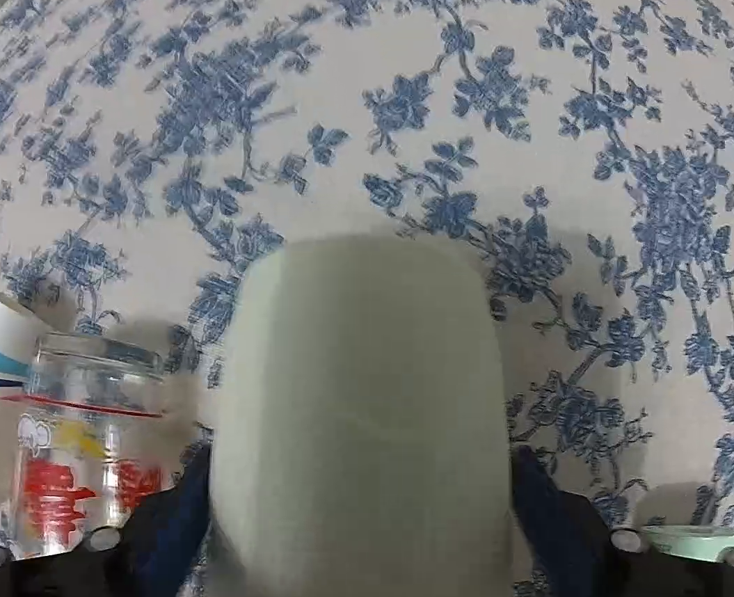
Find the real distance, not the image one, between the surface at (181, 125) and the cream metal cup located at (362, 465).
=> about 0.183 m
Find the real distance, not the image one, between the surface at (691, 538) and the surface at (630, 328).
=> about 0.084 m
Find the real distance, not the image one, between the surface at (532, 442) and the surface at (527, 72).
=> about 0.167 m
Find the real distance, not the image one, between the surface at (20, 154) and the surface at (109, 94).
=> about 0.077 m
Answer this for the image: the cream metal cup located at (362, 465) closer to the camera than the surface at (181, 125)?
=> yes
